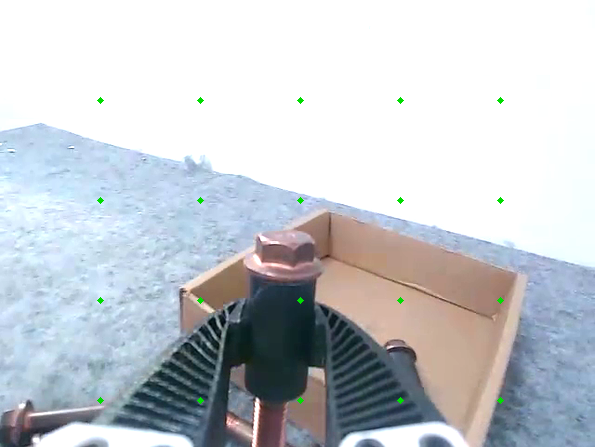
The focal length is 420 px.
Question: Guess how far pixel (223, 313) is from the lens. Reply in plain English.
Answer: It's 4.5 inches away.

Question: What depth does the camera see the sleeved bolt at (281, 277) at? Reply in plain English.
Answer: I'd estimate 4.1 inches.

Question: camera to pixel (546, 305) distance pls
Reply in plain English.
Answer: 13.1 inches, roughly.

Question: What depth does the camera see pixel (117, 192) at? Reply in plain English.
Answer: Around 18.0 inches.

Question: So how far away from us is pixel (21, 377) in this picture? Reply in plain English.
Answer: Roughly 8.3 inches from the viewpoint.

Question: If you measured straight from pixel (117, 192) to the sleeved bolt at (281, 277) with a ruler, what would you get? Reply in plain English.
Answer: Best guess: 16.1 inches.

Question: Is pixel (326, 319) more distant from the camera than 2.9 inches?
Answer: Yes.

